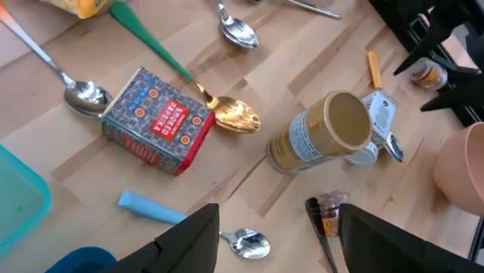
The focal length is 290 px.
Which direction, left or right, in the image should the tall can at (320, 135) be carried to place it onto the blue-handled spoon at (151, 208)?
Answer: left
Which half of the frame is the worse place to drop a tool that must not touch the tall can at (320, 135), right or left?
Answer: right
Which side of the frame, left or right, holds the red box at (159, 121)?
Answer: left
